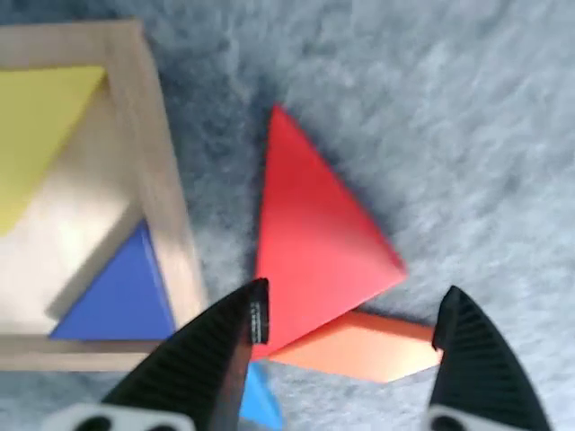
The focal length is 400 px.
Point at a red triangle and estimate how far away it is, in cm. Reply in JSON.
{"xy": [326, 259], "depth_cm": 12.9}
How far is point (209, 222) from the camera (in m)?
0.134
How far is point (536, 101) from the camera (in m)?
0.111
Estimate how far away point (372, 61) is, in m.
0.108
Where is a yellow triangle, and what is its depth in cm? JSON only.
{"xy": [45, 102], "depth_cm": 10.8}
